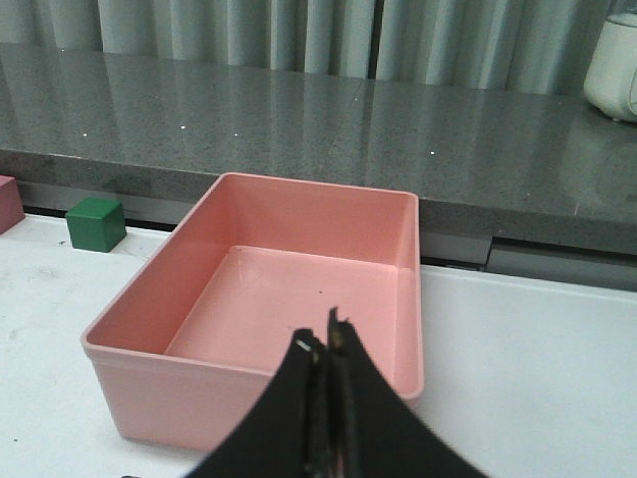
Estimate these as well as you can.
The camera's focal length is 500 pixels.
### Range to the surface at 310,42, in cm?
114.5 cm

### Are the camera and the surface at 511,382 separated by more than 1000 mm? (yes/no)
no

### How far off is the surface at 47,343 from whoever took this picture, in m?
0.492 m

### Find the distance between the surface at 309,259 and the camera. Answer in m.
0.632 m

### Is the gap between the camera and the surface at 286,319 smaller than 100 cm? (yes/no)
yes

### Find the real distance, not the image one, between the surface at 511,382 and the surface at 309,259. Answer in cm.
26.9 cm

